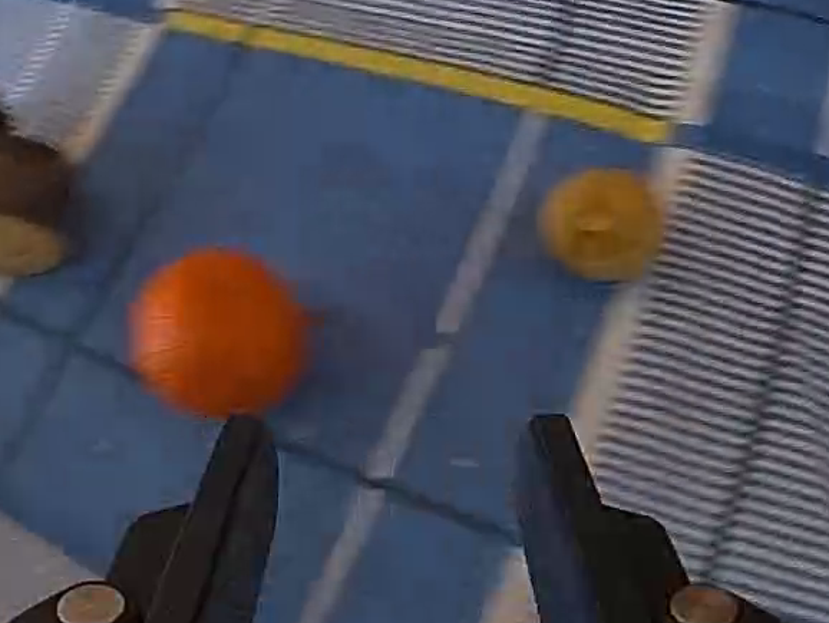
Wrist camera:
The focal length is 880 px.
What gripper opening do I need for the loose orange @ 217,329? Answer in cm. 4.1cm
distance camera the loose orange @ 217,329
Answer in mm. 187mm
